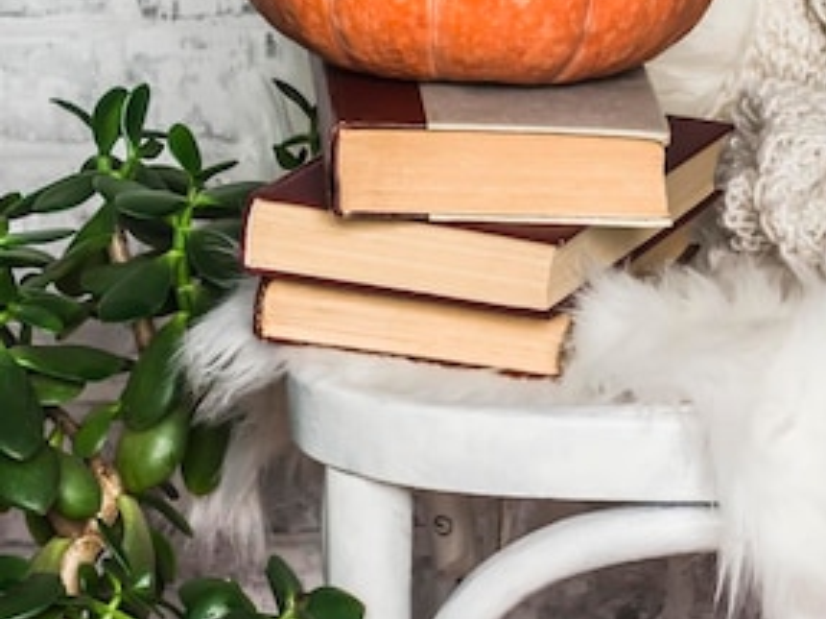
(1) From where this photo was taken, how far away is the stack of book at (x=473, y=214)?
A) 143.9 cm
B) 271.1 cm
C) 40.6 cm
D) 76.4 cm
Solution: A) 143.9 cm
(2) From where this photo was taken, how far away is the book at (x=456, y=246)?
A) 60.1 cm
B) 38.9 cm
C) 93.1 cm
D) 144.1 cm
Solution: D) 144.1 cm
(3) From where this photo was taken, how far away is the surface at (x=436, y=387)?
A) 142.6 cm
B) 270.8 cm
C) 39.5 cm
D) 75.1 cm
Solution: A) 142.6 cm
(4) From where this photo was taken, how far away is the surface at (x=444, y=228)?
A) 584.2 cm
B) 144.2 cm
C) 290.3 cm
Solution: B) 144.2 cm
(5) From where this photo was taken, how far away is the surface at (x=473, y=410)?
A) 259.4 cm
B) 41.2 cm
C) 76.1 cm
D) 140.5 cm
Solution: D) 140.5 cm
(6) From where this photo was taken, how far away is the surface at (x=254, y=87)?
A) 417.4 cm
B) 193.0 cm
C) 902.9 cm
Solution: B) 193.0 cm
